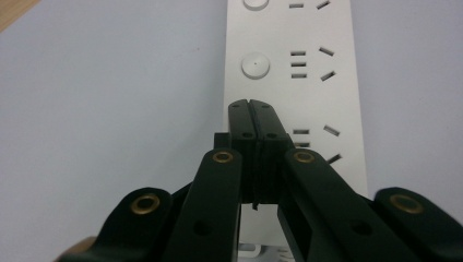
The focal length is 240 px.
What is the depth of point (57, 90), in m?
0.19
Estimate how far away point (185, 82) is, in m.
0.17
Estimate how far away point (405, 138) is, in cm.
13.9
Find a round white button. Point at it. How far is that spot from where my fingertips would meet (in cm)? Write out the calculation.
Where the fingertips would meet: at (252, 135), depth ~ 11.2 cm
Round white button: at (256, 62), depth ~ 13.1 cm
Ahead = object depth - fingertip depth = 13.1 - 11.2 = 1.9 cm
Right of the fingertips ~ 0.4 cm
Down from the fingertips ~ -4.0 cm
Total distance = sqrt(ahead**2 + right**2 + down**2) = sqrt(1.9**2 + 0.4**2 + (-4.0)**2) = 4.4 cm
